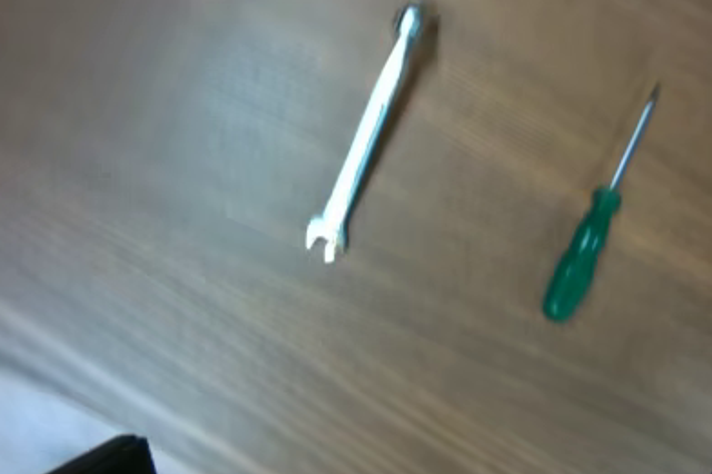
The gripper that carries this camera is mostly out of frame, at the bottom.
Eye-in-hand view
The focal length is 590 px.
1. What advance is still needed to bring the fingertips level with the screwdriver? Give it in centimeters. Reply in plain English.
In the gripper's forward direction, the gap from the tips to the screwdriver measures 18.9 cm.
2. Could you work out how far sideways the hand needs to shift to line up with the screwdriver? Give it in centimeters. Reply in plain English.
Lining my fingers up with the screwdriver takes a sideways move of 6.6 cm to the right.
